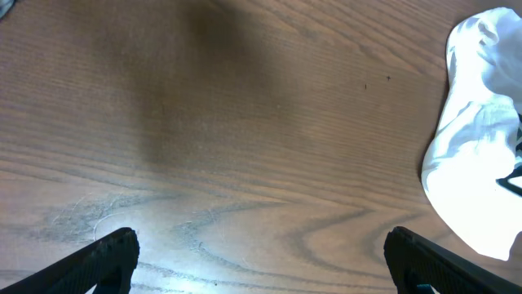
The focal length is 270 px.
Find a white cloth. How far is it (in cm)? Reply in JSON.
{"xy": [470, 158], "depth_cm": 34.2}
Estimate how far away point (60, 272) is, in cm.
6.2
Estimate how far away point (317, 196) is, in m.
0.290
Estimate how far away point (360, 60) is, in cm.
31.2
